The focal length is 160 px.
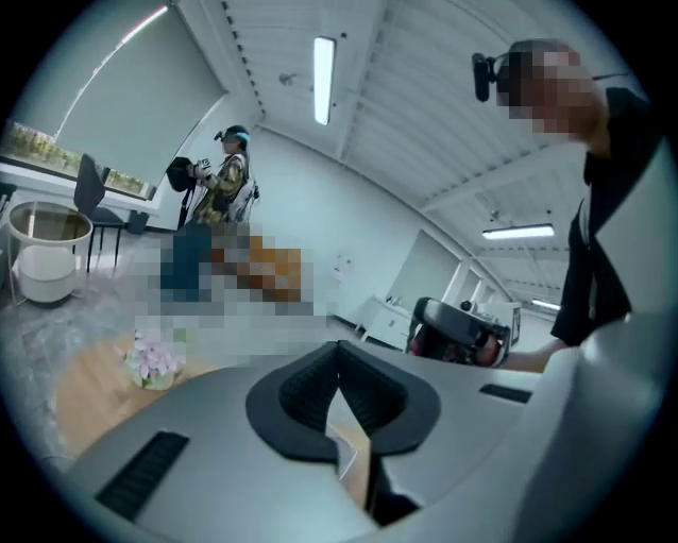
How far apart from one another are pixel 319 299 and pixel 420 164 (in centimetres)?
280.2

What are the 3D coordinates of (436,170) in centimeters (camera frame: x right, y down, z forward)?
(152.6, -156.8, 203.9)

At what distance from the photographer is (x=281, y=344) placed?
1.55 metres

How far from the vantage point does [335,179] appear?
9.624 ft

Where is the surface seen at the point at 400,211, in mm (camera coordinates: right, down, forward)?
(1284, -1245, 3140)

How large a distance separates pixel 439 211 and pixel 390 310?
91.90 inches

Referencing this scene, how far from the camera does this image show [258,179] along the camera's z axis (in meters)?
2.77

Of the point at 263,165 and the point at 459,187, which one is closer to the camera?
the point at 459,187

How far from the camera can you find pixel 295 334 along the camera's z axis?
1.91 m

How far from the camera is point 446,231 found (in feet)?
10.32

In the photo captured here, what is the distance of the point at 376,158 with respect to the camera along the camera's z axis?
2518 mm

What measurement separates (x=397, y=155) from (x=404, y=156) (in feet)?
0.37

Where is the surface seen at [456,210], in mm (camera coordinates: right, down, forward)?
(2297, -1169, 2629)

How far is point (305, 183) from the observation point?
2.88 m

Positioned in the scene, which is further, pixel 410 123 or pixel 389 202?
pixel 389 202

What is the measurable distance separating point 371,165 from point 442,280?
3045mm

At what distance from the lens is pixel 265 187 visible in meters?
2.81

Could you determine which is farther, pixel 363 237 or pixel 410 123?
pixel 363 237

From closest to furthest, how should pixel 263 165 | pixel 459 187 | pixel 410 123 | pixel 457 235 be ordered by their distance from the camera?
1. pixel 410 123
2. pixel 459 187
3. pixel 263 165
4. pixel 457 235

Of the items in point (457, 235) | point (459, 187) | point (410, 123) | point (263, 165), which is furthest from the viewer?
point (457, 235)

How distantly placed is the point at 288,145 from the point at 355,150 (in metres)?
1.44

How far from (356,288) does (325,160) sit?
105.37 inches

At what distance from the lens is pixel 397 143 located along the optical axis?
6.430 feet
